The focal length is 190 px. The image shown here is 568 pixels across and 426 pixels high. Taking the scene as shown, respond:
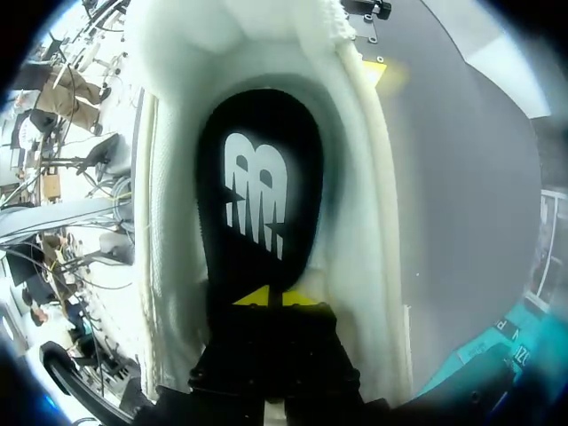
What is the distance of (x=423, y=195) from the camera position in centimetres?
10.8

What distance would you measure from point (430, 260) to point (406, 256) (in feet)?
0.096

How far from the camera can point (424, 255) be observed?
114 millimetres

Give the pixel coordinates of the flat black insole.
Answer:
(256, 195)

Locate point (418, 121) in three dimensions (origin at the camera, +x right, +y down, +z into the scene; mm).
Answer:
(107, -72, 100)

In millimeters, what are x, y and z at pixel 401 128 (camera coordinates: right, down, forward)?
(90, -63, 104)

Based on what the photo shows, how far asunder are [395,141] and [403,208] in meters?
0.048

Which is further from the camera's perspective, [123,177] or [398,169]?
[123,177]

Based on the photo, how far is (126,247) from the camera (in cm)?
67.1

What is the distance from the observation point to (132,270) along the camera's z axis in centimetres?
67.2

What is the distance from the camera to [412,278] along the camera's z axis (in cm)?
11.8

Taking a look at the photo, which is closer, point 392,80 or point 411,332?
point 392,80

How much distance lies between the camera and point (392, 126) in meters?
0.105

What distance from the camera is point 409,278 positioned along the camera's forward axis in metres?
0.118

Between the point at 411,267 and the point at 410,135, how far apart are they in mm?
101

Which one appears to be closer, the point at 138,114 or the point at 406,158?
the point at 406,158

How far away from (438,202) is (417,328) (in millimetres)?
126

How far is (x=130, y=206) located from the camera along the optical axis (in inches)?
28.84
